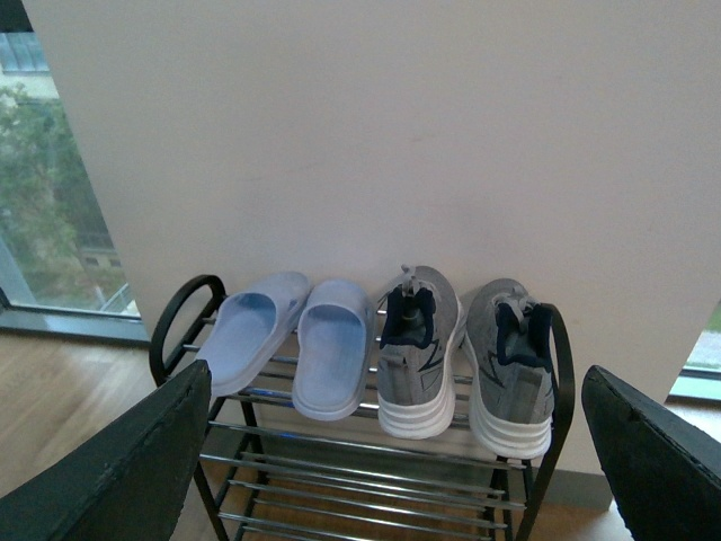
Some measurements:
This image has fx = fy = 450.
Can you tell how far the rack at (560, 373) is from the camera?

0.454m

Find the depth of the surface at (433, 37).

0.490m

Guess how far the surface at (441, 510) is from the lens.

0.870m

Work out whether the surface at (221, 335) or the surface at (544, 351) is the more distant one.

the surface at (221, 335)

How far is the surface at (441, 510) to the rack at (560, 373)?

0.550m

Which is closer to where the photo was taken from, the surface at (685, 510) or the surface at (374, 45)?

the surface at (685, 510)

